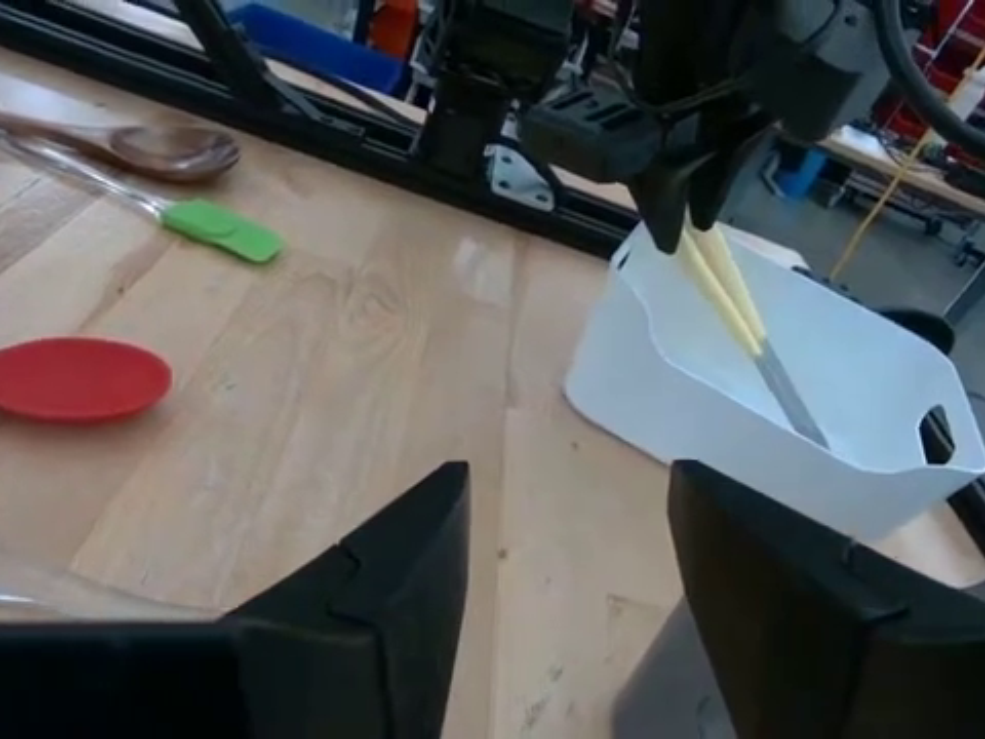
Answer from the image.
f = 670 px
Give the along-axis distance from the fingertip plane to the lime-green utensil at (198, 218).
Options: 0.033 meters | 0.066 meters | 0.267 meters | 0.133 meters
Answer: 0.267 meters
If we only count the gripper's forward direction, how far is the red spoon at (64, 380) from the fingertips?
Options: 0.127 meters | 0.273 meters
Answer: 0.127 meters
Relative to the gripper's current aim, how far over and up or down is the lime-green utensil at (198, 218)?
Options: right: 0.177 meters; up: 0.007 meters | left: 0.177 meters; up: 0.007 meters
Answer: left: 0.177 meters; up: 0.007 meters
What's the hand-relative offset to the wooden spoon at (175, 152)?
Options: left: 0.208 meters; up: 0.039 meters; forward: 0.318 meters | right: 0.208 meters; down: 0.039 meters; forward: 0.318 meters | left: 0.208 meters; down: 0.039 meters; forward: 0.318 meters | right: 0.208 meters; up: 0.039 meters; forward: 0.318 meters
Answer: left: 0.208 meters; up: 0.039 meters; forward: 0.318 meters
In the approach direction, what's the distance between the fingertips and the cream knife handle at (694, 263)?
Options: 0.270 meters | 0.134 meters | 1.087 meters | 0.541 meters
Answer: 0.270 meters
